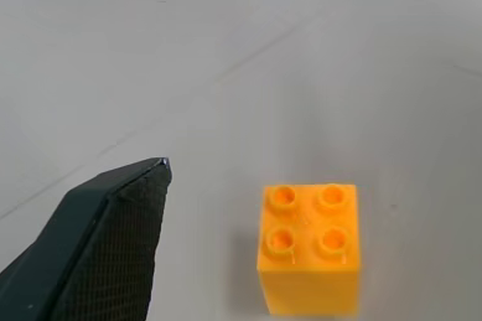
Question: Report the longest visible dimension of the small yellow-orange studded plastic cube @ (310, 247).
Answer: 4.5 centimetres, roughly.

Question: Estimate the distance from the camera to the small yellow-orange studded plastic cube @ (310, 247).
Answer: 14.7 centimetres.

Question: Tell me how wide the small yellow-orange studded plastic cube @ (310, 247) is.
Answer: I'd estimate 3.1 centimetres.

